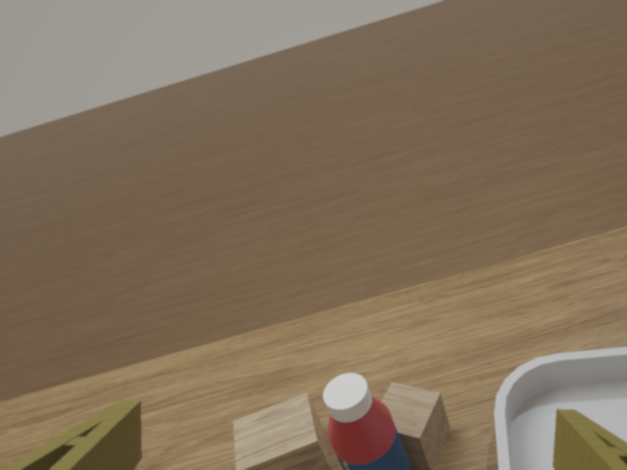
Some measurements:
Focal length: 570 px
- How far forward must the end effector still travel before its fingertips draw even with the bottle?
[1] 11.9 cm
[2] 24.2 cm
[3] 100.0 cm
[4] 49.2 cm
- [2]
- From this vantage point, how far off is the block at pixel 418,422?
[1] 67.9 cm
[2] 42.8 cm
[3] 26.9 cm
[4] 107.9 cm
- [2]
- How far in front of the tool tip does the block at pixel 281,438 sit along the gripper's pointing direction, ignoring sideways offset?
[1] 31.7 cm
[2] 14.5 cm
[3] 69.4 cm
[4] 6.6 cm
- [1]
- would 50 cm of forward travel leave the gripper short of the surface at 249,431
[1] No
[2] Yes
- [1]
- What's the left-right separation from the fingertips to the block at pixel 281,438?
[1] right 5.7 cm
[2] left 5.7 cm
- [2]
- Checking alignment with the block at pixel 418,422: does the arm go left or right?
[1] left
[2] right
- [2]
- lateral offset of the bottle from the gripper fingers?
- Right 0.5 cm
